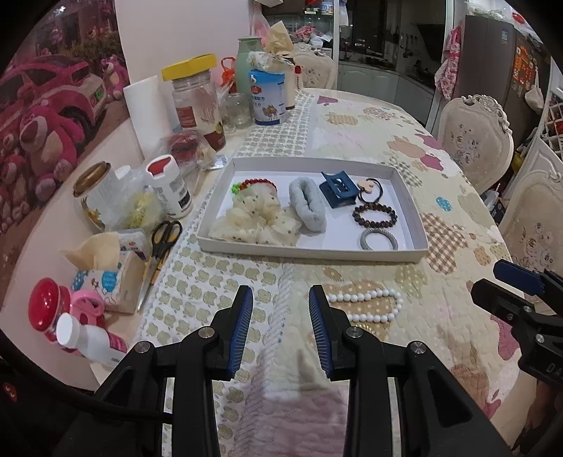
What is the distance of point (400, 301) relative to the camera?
9.59 inches

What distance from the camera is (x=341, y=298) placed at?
0.26 meters

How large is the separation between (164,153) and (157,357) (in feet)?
1.37

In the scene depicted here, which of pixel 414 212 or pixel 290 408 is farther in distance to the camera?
pixel 414 212

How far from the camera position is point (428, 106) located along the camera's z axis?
171.5 cm

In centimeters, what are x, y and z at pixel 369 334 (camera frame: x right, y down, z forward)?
(3.5, 3.9, 7.5)

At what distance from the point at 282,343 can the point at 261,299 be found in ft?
0.20

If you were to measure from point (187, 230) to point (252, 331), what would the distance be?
19.8 centimetres

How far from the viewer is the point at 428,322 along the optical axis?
0.741 feet

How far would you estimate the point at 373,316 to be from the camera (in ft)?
0.77

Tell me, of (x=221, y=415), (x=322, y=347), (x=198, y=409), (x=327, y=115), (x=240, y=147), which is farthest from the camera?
(x=327, y=115)

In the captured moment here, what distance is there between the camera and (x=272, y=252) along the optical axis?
28.8cm

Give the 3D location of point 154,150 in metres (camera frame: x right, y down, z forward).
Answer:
(-0.244, -0.164, 0.340)

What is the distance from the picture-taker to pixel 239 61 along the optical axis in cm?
54.7

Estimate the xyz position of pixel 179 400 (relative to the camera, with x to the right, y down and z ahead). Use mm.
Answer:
(-30, 48, 45)

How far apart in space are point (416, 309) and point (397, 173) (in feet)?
0.87

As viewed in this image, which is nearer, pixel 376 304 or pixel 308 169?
pixel 376 304

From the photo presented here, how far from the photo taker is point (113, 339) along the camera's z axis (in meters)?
0.20

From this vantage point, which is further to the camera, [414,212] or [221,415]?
[414,212]

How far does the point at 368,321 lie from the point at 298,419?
14.3 centimetres

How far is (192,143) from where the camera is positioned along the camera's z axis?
0.40 meters

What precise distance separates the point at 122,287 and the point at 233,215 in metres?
0.20

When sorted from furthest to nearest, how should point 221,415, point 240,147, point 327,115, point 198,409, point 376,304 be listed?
1. point 327,115
2. point 240,147
3. point 376,304
4. point 221,415
5. point 198,409
